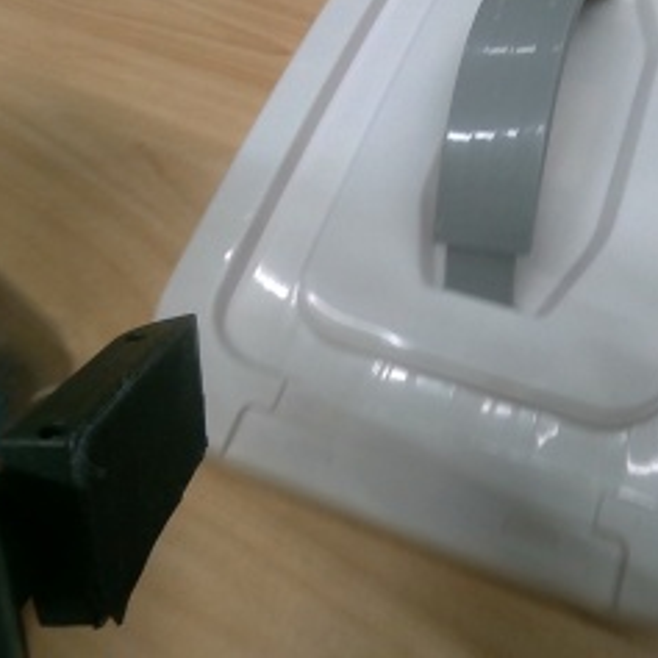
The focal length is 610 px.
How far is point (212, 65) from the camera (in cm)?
21.9
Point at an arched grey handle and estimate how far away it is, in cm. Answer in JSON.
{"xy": [520, 34], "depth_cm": 14.1}
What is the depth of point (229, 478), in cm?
15.4
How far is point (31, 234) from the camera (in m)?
0.197
